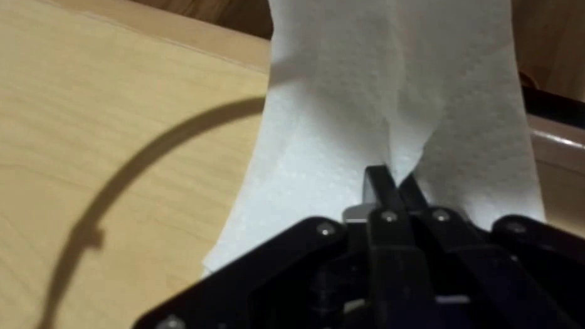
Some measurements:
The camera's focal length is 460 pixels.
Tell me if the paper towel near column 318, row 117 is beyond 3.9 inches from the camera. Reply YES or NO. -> YES
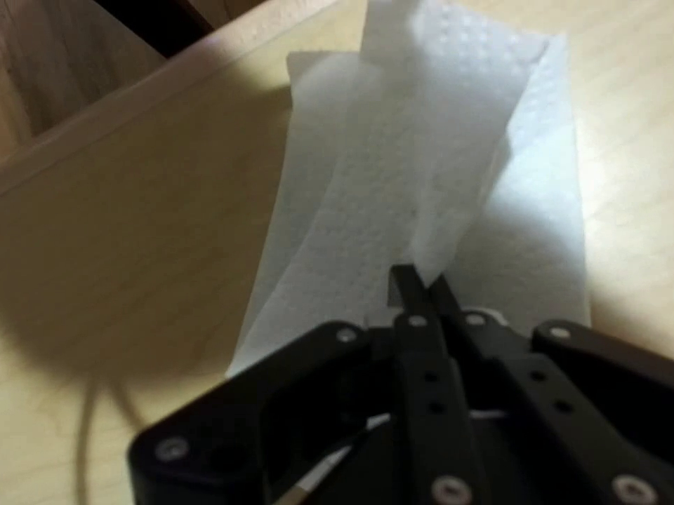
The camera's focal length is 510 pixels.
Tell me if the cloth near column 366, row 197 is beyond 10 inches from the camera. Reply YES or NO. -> NO
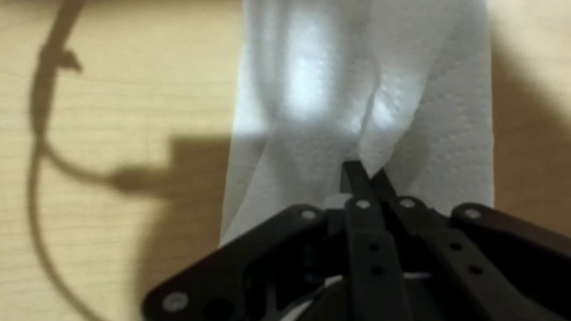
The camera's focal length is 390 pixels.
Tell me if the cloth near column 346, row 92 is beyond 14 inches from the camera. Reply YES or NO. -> NO
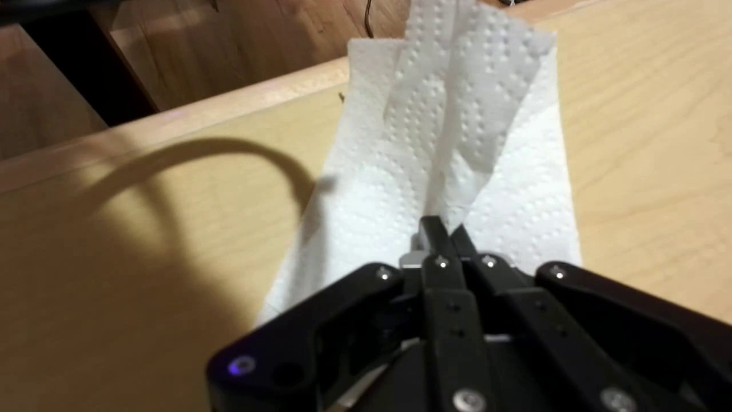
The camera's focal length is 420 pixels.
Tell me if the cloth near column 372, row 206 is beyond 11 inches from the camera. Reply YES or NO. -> NO
